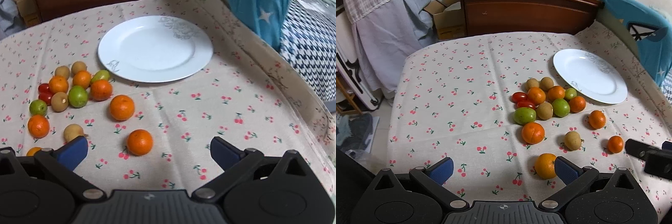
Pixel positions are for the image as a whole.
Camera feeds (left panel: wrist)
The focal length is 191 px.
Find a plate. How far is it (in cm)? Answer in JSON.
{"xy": [155, 49], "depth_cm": 33.8}
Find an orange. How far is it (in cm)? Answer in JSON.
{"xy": [140, 143], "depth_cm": 20.0}
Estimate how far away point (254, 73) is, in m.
0.273
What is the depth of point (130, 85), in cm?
28.8
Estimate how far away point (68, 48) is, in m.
0.368
